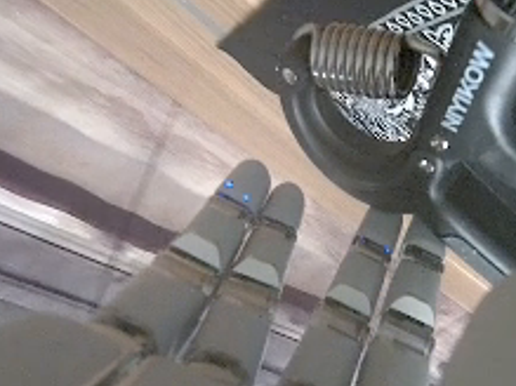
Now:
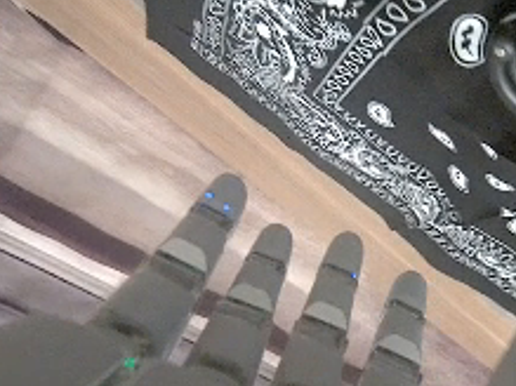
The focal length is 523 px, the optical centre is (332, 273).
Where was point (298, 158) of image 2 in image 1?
[239, 76]
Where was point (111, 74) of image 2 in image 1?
out of view
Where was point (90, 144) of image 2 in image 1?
[10, 72]
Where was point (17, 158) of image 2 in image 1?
out of view
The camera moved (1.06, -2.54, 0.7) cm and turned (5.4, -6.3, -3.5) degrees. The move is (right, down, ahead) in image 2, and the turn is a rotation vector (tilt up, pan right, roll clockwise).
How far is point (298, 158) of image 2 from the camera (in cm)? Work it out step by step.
In image 1: (239, 76)
Lens distortion: small, but non-square pixels can throw off triangulation
Estimated depth ≈ 52.7 cm
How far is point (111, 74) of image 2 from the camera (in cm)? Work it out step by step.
In image 1: out of view, so can't triangulate
Estimated depth ≈ 63.6 cm
